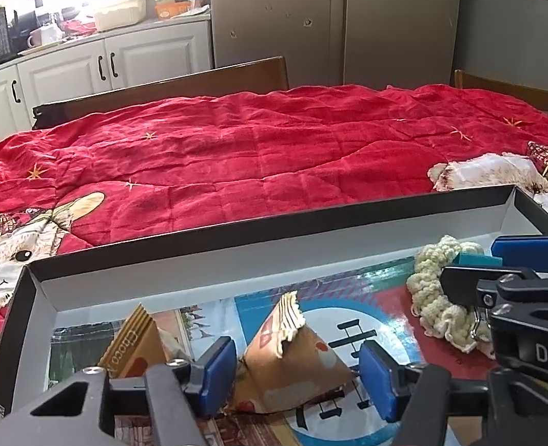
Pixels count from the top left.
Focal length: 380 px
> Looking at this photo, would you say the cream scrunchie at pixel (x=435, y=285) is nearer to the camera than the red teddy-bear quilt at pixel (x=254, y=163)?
yes
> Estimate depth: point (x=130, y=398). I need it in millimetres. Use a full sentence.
The distance between the lens and point (x=130, y=398) is 90 millimetres.
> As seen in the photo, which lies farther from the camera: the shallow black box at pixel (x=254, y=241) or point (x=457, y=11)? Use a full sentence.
As for the shallow black box at pixel (x=254, y=241) and point (x=457, y=11), the farther away is point (x=457, y=11).
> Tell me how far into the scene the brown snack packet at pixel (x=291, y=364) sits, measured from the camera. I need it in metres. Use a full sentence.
The z-distance from the camera to the brown snack packet at pixel (x=291, y=364) is 0.123 metres.
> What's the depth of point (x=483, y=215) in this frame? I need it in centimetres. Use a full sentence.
Looking through the camera, point (x=483, y=215) is about 23.3 centimetres away.
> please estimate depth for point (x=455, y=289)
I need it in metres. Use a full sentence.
Along the camera's viewing axis, point (x=455, y=289) is 0.163 metres out.
